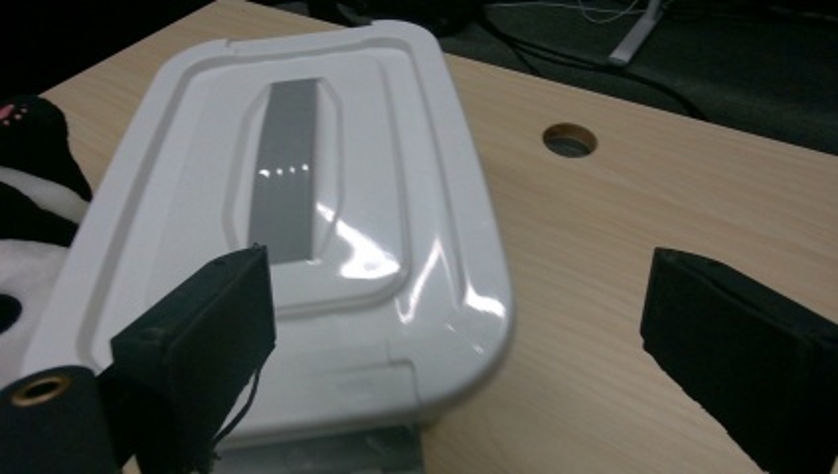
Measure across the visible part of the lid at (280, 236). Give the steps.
True size: about 17.1 cm
Edge pixels: (67, 260), (490, 213)
Size in the image = sqrt((490 - 67)^2 + (260 - 213)^2) = 426 px
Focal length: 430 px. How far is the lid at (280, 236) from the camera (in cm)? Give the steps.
Depth = focal length * true size / size in the image = 430 * 17.1 / 426 = 17.3 cm
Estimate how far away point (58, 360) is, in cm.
14.0
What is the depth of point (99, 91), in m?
0.484
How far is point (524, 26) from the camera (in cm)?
176.2
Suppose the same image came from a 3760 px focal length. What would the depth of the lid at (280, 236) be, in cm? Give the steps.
Depth = focal length * true size / size in the image = 3760 * 17.1 / 426 = 150.9 cm
